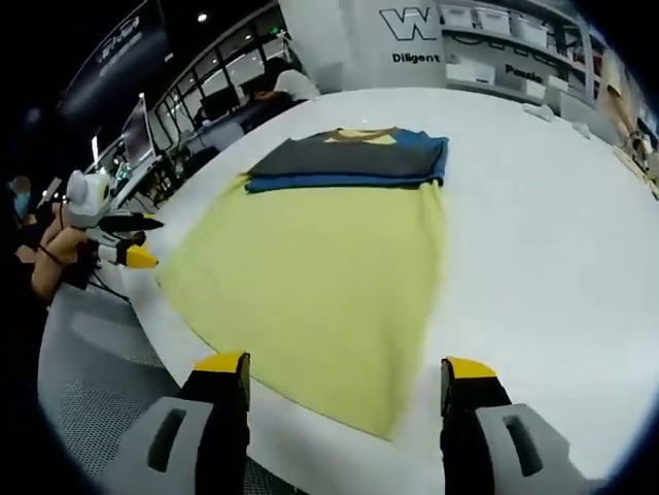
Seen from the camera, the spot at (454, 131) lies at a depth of 327 millimetres.
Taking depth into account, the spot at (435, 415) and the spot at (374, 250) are 139 millimetres apart.
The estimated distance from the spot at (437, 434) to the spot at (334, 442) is 63 millimetres.
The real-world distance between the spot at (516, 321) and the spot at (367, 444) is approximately 132 millimetres.
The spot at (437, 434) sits 88 millimetres from the camera.
